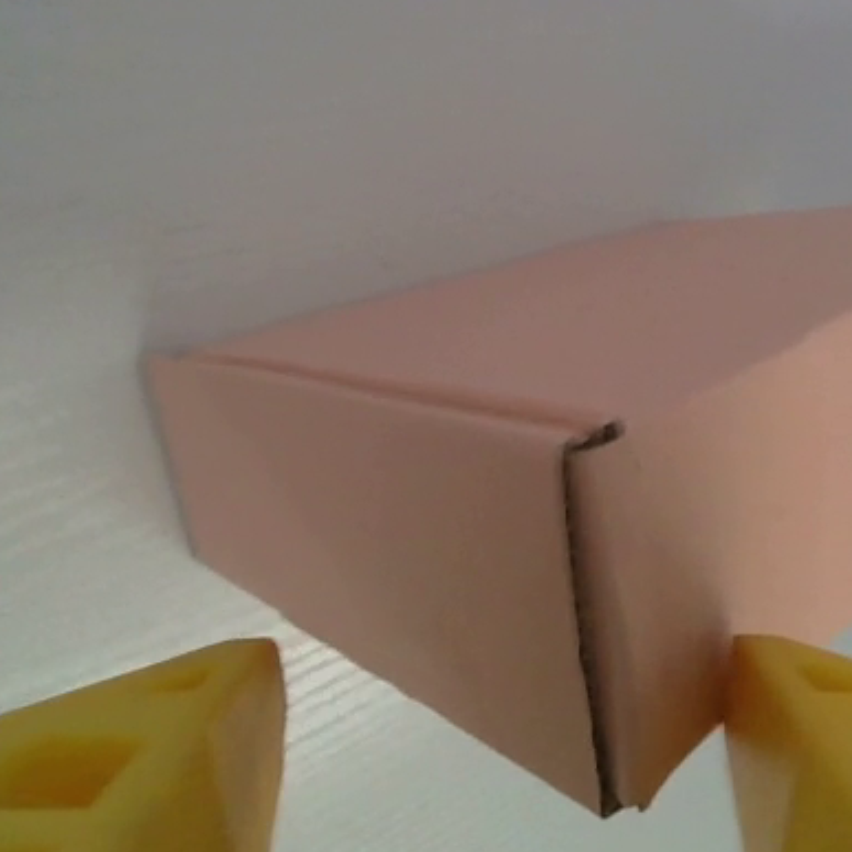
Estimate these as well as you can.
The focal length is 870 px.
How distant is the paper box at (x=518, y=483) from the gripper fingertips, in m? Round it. 0.03m
